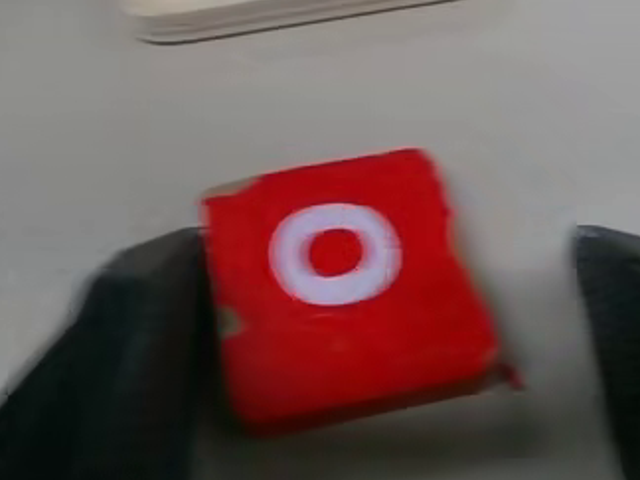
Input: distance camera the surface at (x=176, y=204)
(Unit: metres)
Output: Approximately 0.106 m
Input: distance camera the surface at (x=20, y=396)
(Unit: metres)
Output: Approximately 0.072 m
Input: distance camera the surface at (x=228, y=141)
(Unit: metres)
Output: Approximately 0.110 m
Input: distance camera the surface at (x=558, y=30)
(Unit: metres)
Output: Approximately 0.118 m
